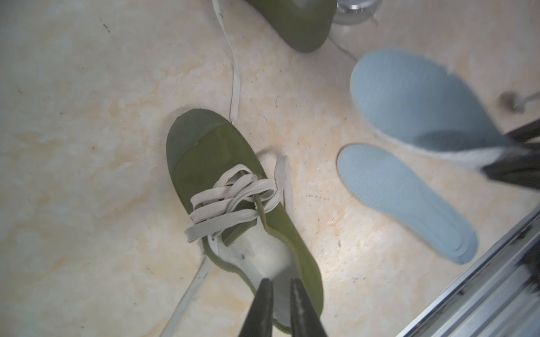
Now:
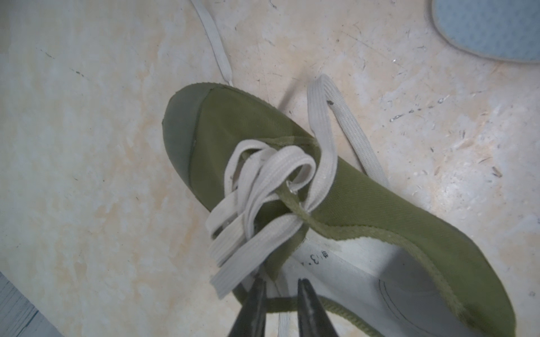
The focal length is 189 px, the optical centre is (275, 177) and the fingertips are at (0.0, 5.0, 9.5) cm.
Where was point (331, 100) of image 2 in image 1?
[284, 169]
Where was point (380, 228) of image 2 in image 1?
[287, 237]
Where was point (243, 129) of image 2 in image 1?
[238, 157]
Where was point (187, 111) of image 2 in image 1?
[201, 123]
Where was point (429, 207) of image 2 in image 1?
[308, 250]
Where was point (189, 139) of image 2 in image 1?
[194, 140]
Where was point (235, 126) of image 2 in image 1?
[233, 152]
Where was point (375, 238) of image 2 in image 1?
[283, 242]
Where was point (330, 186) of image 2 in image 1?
[275, 206]
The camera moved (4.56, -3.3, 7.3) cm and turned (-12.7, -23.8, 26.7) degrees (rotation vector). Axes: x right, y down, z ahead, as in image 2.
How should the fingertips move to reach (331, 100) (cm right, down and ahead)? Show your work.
Same point in image 1: (284, 169)
Lens distortion: small
With the camera's turn undone = (284, 169) rotated by (12.7, 23.8, -26.7) degrees = (352, 100)
Disparity in x = 352 − 331 = 21 px
Pixels from centre = 352 − 275 = 77 px
Depth = (focal length × move right − pixels from centre × move ahead) ÷ disparity = (189 × 4.56 − 77 × 7.3) ÷ 21 = (861.84 − 562.1) ÷ 21 = 299.74 ÷ 21 = 14.3 cm
Right of the camera ≈ 4.2 cm
Down from the camera ≈ -5.5 cm
From the fingertips = (right, down, depth) − fingertips = (4.2, -5.5, 14.3) − (0.0, 5.0, 9.5) = (4.2, -10.5, 4.8) cm
Between the fingers? no
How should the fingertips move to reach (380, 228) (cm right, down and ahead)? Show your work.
Same point in image 1: (287, 237)
Lens distortion: small
With the camera's turn undone = (287, 237) rotated by (12.7, 23.8, -26.7) degrees = (388, 167)
Disparity in y = 167 − 228 = -61 px
Pixels from centre = 167 − 177 = -10 px
Depth = (focal length × move down − pixels from centre × move ahead) ÷ disparity = (189 × (-3.3) − (-10) × 7.3) ÷ (-61) = (-623.7 − (-73)) ÷ (-61) = -550.7 ÷ (-61) = 9.0 cm
Right of the camera ≈ 5.0 cm
Down from the camera ≈ 2.2 cm
From the fingertips = (right, down, depth) − fingertips = (5.0, 2.2, 9.0) − (0.0, 5.0, 9.5) = (5.0, -2.8, -0.5) cm
Between the fingers? no
